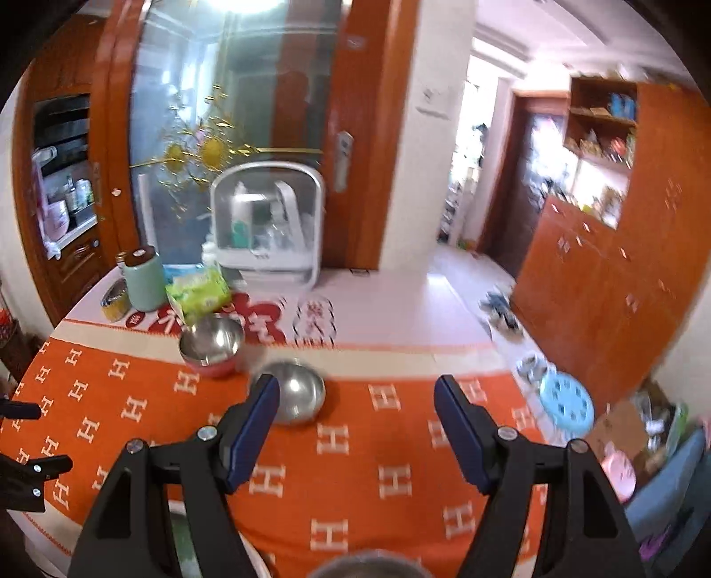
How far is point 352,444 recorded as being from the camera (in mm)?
355

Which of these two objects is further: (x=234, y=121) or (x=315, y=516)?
(x=234, y=121)

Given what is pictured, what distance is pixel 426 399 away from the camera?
436mm

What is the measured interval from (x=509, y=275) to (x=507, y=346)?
133.6 cm

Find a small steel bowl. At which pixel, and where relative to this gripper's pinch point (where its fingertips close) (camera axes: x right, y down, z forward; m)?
(297, 395), offset (-0.087, 0.093, 0.248)

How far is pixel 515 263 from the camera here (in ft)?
8.422

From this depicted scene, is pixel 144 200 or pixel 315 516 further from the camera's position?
pixel 144 200

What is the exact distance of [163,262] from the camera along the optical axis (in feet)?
2.305

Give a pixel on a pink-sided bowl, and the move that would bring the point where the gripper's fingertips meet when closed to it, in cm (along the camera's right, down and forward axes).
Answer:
[213,342], offset (-25.1, 2.6, 29.6)

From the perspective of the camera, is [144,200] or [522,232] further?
[522,232]

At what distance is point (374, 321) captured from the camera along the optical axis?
1.954 feet

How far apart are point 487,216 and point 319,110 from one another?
285.7cm

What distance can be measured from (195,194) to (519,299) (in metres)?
2.246

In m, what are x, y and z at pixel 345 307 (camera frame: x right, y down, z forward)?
(-0.027, 0.003, 0.621)

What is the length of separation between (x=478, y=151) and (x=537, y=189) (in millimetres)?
832

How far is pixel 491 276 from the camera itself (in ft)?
8.426

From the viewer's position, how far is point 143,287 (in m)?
0.475

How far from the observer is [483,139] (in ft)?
8.116

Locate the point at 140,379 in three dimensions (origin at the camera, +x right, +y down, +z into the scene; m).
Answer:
(-0.395, 0.132, 0.366)
